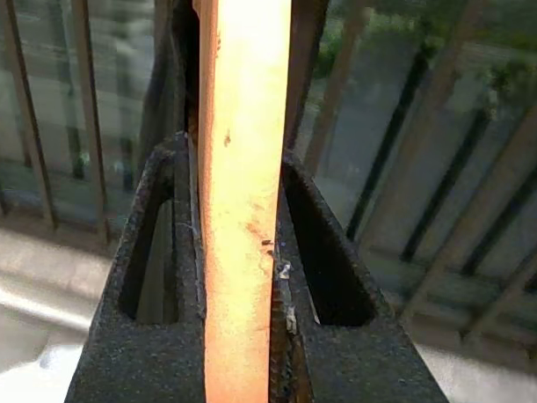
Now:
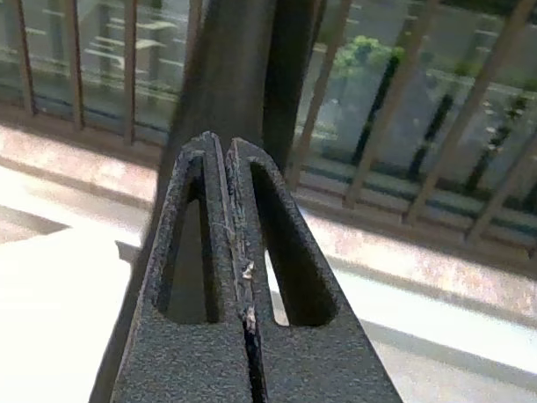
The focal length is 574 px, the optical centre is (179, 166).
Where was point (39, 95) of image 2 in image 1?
[6, 188]
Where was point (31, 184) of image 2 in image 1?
[8, 279]
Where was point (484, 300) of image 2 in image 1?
out of view
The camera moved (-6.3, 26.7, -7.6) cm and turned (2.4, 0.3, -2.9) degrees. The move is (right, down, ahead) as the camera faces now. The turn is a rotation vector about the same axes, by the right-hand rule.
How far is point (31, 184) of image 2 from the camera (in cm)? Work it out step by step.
Match in image 1: (8, 279)
Lens distortion: small
Without the rotation = (8, 279) rotated by (-2.4, -0.3, 2.9) degrees = (-3, 295)
Shift in y = 295 - 184 = 111 px
Pixels from centre = 295 - 166 = 129 px
Depth = (focal length · move down - pixels from centre · move ahead) / shift = (574 · 26.7 - 129 · (-7.6)) / 111 = (15325.8 - (-980.4)) / 111 = 16306.2 / 111 = 146.9 cm
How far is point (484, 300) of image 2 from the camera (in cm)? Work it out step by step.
Match in image 1: out of view, so can't triangulate
Estimated depth ≈ 115.0 cm
